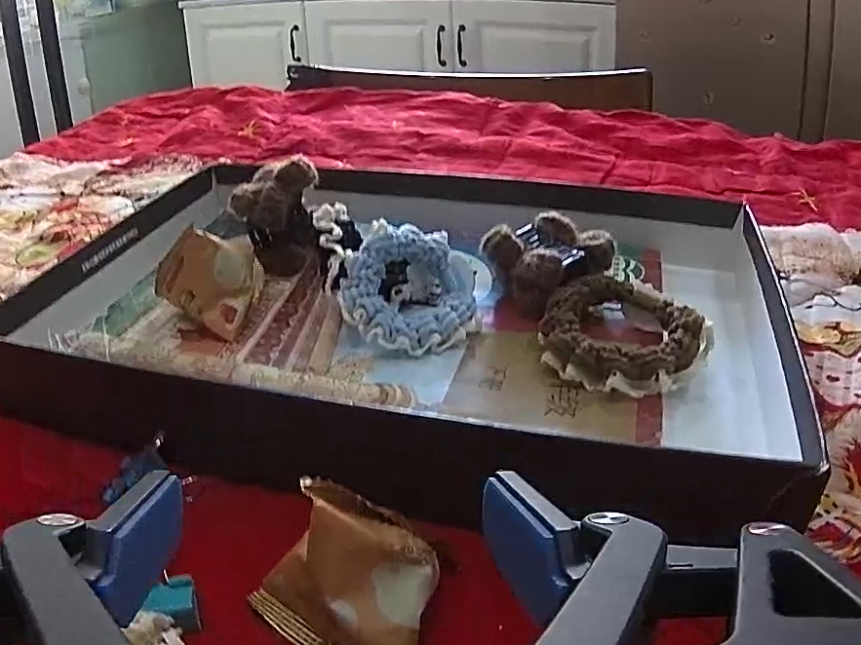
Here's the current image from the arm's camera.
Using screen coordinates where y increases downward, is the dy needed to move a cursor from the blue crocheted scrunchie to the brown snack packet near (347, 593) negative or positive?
Positive.
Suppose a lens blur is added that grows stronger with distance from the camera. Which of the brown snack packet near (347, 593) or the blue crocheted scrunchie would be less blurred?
The brown snack packet.
